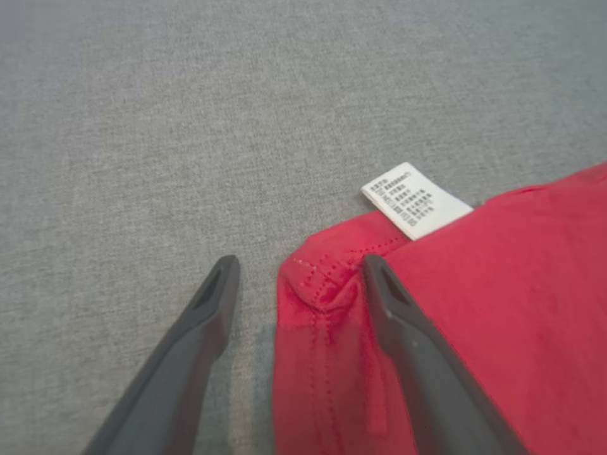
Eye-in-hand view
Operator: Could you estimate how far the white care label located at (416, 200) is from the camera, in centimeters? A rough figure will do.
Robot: 11cm
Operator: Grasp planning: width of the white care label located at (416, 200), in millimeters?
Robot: 30mm
